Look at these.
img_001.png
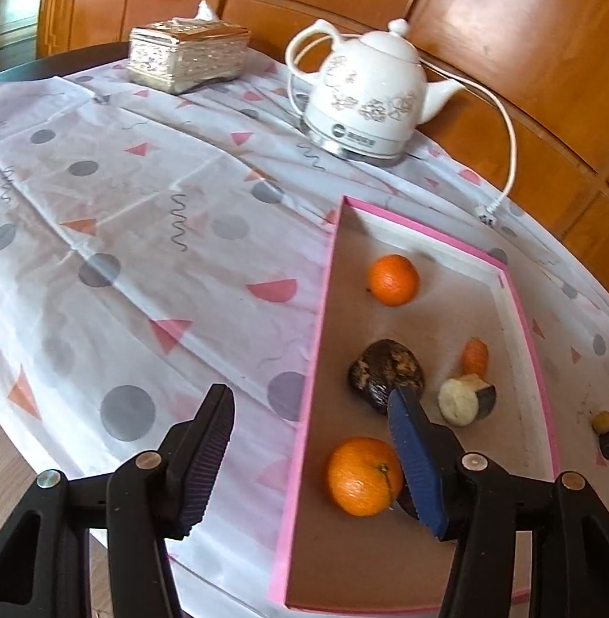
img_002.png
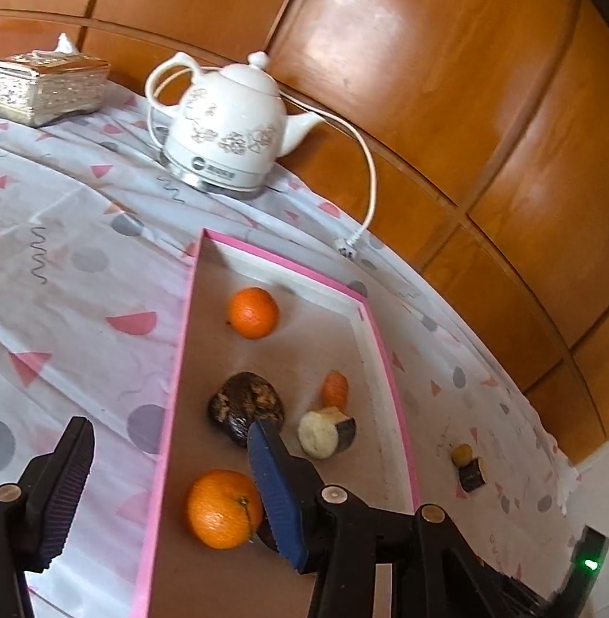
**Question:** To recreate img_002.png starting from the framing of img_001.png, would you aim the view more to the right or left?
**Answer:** right

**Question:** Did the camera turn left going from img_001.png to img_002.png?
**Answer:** no

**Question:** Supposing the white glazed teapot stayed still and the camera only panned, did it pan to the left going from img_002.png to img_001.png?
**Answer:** yes

